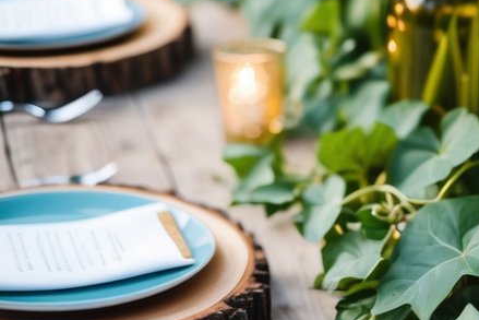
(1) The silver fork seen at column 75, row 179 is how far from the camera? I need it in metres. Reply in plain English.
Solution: Its depth is about 1.77 m.
